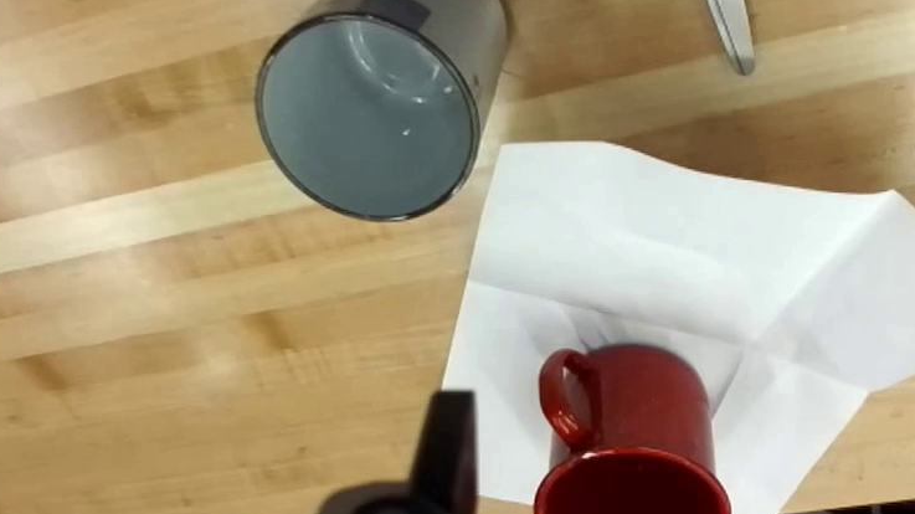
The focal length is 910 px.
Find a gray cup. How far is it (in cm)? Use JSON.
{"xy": [379, 73], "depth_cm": 28.9}
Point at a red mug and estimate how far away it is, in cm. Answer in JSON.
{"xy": [633, 502], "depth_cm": 46.6}
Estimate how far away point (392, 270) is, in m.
0.456
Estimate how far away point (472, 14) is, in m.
0.320
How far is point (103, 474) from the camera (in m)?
0.579
